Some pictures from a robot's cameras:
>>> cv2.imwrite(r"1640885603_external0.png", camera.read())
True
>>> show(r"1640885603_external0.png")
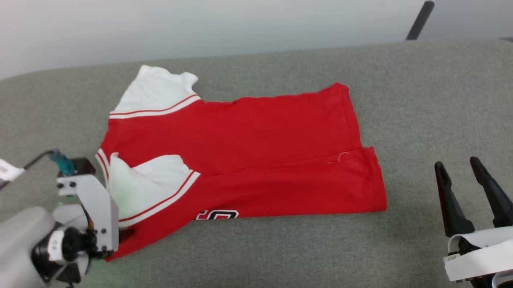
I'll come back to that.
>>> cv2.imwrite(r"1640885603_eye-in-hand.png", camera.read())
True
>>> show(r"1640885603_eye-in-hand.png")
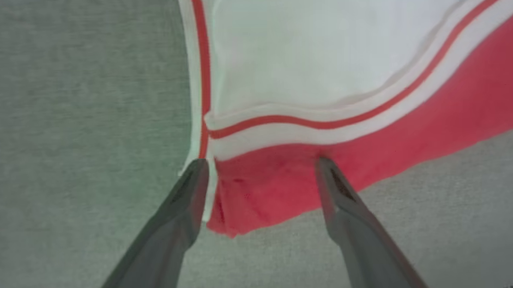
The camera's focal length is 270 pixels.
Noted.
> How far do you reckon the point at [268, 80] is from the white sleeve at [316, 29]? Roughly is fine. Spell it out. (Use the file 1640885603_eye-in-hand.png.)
three centimetres
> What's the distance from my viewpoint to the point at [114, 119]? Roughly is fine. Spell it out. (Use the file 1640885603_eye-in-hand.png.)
twelve centimetres
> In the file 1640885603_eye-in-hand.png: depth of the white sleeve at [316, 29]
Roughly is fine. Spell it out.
ten centimetres
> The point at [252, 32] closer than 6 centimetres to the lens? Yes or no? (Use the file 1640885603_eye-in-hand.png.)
no
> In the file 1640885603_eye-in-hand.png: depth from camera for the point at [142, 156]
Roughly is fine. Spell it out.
twelve centimetres
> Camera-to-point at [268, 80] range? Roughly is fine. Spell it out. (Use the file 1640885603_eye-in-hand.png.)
ten centimetres
